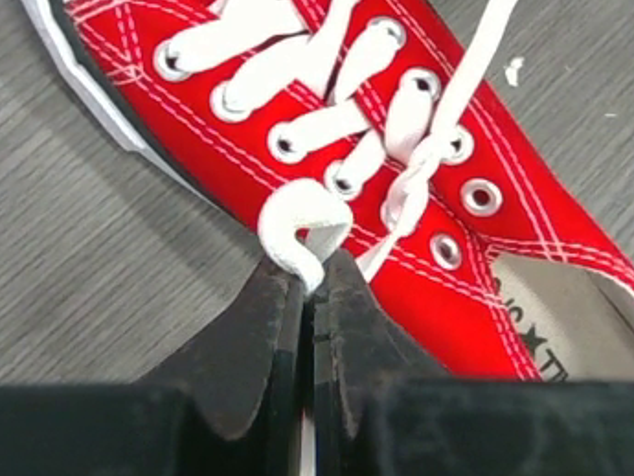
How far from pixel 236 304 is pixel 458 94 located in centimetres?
9.3

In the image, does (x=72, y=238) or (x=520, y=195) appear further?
(x=72, y=238)

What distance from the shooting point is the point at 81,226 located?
0.709 ft

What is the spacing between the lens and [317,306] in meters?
0.114

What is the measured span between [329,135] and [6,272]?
0.310 ft

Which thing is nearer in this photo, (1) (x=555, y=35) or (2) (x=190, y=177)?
(2) (x=190, y=177)

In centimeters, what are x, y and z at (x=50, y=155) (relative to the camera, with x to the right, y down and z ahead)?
(-7.2, -2.3, 21.5)

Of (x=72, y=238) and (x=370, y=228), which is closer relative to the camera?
(x=370, y=228)

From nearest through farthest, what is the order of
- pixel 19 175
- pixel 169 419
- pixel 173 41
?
pixel 169 419
pixel 173 41
pixel 19 175

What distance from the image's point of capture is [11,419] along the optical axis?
1.36 inches

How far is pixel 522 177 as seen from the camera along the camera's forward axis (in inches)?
7.38

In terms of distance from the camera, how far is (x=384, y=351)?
0.094 meters

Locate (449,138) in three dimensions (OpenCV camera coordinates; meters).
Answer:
(0.031, -0.024, 0.186)

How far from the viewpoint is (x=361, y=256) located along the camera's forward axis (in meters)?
0.183

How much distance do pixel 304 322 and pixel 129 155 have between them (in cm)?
12.7

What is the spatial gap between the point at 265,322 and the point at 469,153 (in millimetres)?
98

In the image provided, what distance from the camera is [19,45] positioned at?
214mm

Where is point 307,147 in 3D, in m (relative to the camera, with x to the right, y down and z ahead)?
(-0.002, -0.021, 0.184)

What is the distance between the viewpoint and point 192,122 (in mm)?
183

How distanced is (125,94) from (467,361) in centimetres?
10.2

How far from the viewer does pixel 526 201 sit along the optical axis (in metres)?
0.187

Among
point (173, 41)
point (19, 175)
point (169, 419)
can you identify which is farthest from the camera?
point (19, 175)

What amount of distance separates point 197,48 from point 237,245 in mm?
66
